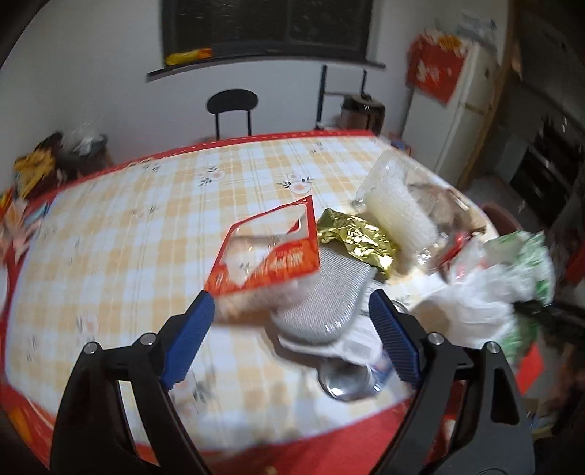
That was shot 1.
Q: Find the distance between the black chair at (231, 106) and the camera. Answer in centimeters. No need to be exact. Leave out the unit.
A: 90
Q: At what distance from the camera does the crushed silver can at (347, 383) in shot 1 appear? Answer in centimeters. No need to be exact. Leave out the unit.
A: 19
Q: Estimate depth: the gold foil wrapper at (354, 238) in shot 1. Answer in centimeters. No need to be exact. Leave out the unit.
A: 28
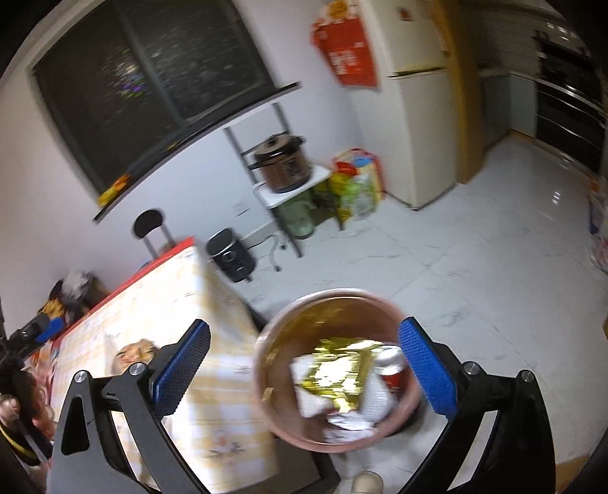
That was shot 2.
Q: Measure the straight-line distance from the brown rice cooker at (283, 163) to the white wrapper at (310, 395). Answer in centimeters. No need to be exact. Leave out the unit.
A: 101
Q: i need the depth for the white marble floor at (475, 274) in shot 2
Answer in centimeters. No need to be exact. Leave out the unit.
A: 95
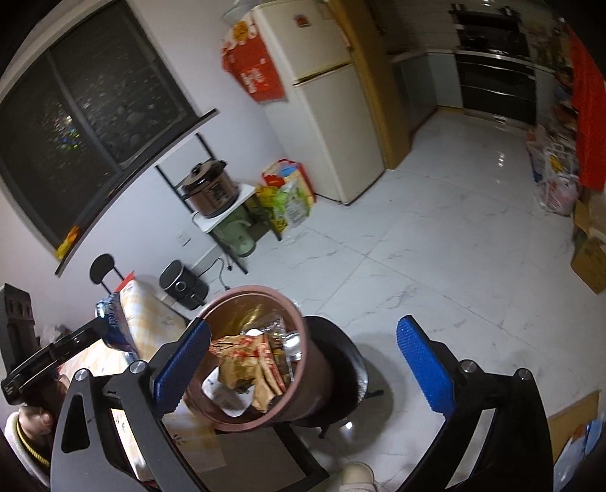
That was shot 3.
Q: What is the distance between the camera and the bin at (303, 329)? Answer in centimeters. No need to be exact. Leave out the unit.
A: 32
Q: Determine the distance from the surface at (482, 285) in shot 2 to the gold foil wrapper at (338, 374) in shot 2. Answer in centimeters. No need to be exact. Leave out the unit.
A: 100
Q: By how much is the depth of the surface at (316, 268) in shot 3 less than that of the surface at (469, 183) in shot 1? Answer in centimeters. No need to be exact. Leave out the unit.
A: 42
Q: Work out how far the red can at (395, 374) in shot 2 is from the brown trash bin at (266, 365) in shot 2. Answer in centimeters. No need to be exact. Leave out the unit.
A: 21
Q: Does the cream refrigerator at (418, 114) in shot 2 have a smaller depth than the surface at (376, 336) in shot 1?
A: no
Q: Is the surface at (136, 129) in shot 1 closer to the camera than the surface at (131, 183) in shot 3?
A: yes
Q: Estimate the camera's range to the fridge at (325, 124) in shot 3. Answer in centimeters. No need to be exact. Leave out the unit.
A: 114
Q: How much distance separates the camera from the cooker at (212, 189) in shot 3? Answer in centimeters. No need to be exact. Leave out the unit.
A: 113
